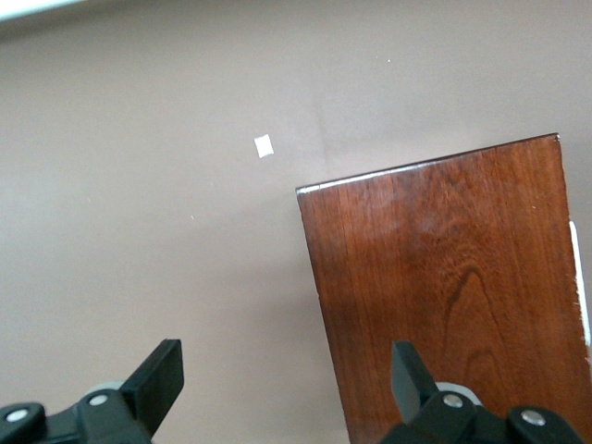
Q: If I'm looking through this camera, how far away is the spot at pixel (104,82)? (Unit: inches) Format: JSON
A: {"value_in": 22.8}
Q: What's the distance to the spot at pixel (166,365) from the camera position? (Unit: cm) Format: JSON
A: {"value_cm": 13.6}
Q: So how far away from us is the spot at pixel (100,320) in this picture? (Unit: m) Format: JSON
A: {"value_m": 0.634}
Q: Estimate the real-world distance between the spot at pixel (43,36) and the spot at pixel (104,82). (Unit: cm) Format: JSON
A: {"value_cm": 12.5}
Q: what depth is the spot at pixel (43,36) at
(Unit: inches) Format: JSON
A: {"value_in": 22.8}
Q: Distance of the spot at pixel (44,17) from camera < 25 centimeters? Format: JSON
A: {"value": false}
